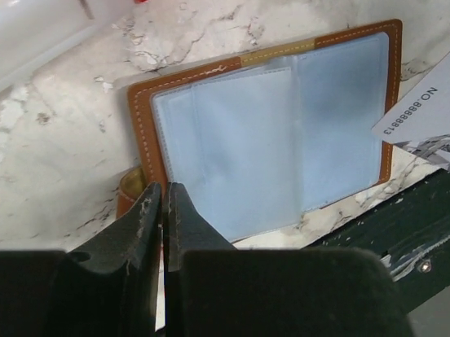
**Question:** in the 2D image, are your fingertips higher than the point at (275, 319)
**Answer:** Yes.

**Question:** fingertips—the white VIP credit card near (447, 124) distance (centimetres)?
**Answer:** 11.0 cm.

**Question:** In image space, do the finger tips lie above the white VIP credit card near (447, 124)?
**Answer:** No.

